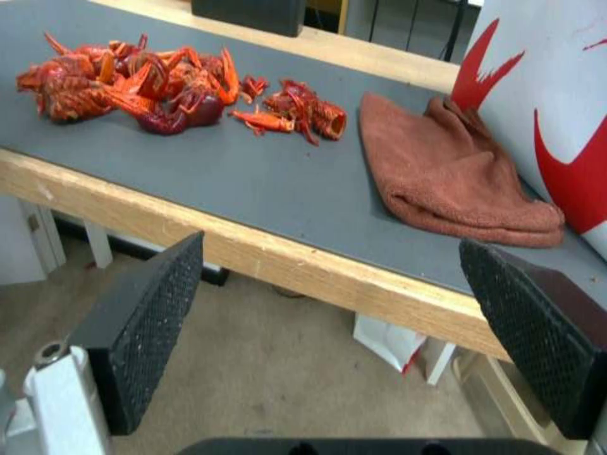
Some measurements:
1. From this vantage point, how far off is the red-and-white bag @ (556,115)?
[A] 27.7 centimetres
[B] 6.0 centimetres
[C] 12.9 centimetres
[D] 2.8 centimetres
A
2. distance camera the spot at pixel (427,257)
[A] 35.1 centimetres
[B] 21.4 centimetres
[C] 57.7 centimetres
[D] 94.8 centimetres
B
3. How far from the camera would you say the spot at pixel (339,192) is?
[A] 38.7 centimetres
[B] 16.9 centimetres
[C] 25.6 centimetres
C
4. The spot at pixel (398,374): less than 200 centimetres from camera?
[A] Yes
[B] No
A
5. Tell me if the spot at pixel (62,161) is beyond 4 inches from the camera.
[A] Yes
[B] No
A
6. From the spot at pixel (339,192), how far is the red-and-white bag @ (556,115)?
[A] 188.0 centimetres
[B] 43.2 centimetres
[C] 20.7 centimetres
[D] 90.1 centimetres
C
